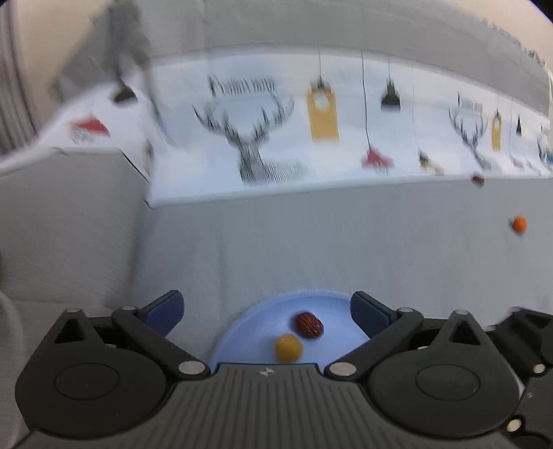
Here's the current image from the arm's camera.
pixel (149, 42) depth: 33.9 centimeters.
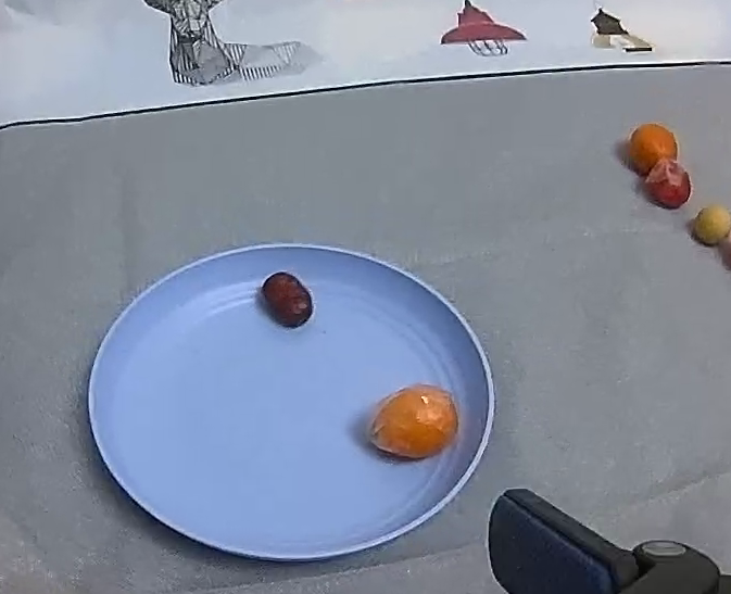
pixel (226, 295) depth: 44.8 centimeters.
